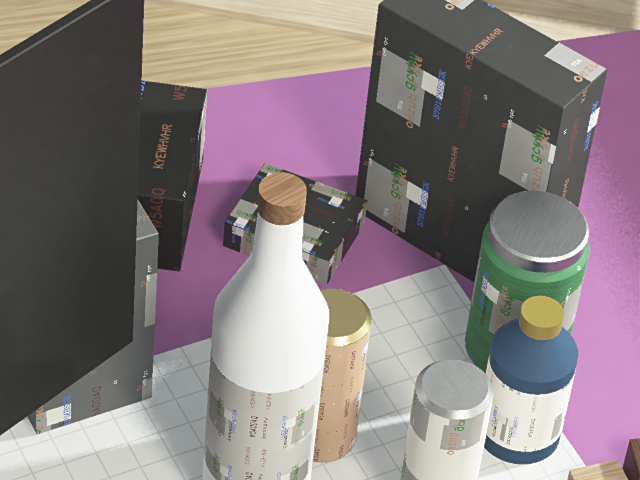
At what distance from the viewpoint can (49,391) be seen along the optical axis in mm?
1702

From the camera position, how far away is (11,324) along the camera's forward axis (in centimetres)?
161.9

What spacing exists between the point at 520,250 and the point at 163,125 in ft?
1.031

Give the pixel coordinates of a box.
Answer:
[469, 122]

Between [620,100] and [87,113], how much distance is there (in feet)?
2.276

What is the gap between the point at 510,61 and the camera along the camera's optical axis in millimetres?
1822

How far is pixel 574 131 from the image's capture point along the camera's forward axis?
6.018ft

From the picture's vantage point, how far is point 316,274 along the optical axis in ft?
6.386

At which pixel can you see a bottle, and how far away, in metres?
[267,351], 1.646 metres

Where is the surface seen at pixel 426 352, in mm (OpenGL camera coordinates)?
(80, -84, -1910)

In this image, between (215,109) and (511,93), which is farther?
(215,109)

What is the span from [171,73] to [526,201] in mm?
1259

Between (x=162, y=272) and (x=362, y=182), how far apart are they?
172 millimetres

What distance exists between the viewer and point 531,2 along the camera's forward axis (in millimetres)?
3160

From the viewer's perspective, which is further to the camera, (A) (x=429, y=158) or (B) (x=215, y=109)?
(B) (x=215, y=109)

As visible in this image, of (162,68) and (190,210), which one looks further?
(162,68)

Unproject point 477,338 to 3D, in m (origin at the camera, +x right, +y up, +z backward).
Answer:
(0.116, -0.073, -1.879)

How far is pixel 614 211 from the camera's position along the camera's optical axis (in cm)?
203.0

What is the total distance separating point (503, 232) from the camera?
1811 mm
